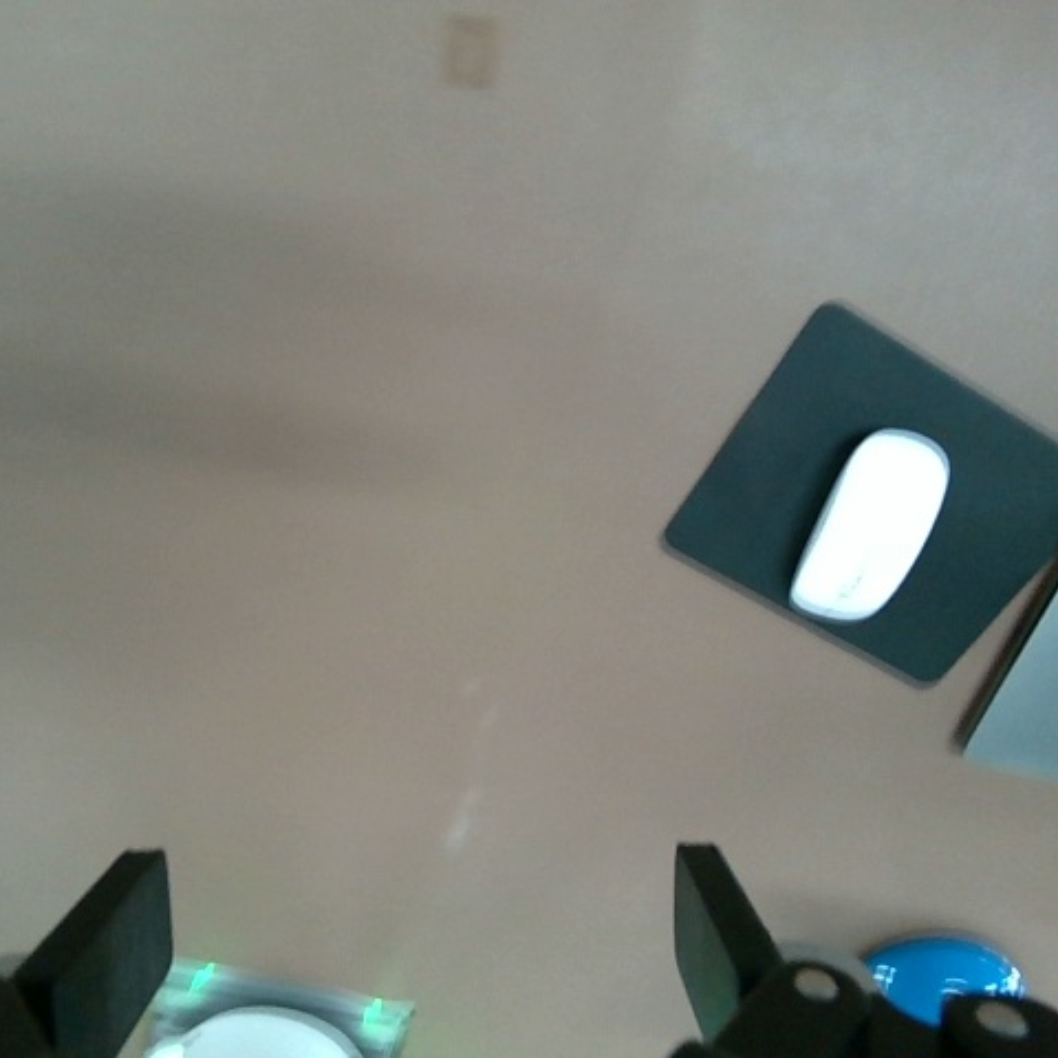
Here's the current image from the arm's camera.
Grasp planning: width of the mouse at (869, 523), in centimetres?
That'd be about 6.0 centimetres.
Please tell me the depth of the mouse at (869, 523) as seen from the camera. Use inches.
I'd estimate 18.2 inches.
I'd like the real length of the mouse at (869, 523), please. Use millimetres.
About 113 millimetres.
